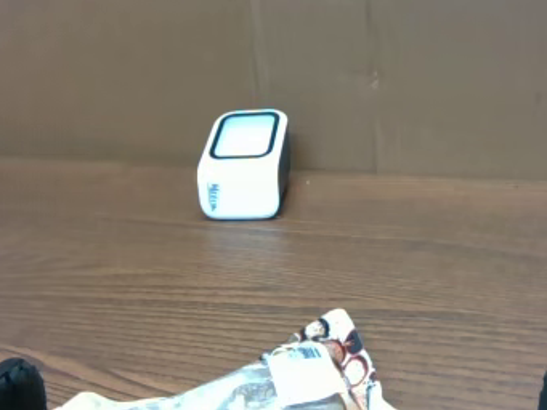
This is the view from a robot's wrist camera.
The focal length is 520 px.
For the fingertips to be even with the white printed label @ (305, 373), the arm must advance 166 mm.
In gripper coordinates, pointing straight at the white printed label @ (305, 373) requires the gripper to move down.
